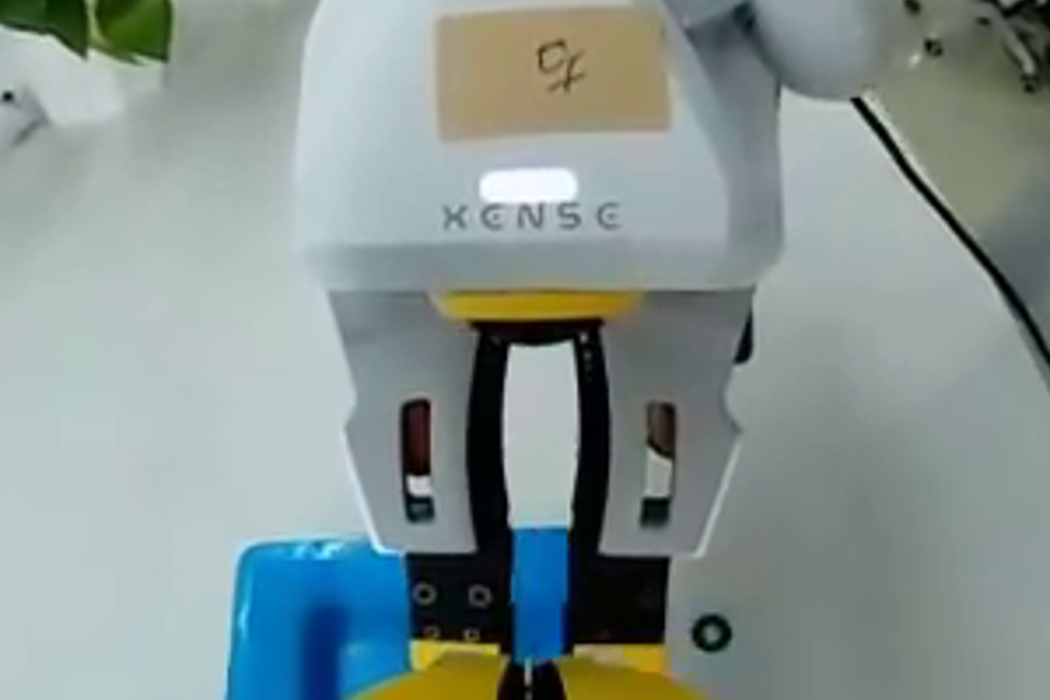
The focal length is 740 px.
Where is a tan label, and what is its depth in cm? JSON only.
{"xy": [547, 68], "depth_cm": 7.9}
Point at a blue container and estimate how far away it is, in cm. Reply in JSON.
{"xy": [320, 621], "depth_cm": 26.2}
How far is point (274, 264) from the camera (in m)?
0.405
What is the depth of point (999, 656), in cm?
22.8
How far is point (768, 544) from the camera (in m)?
0.276
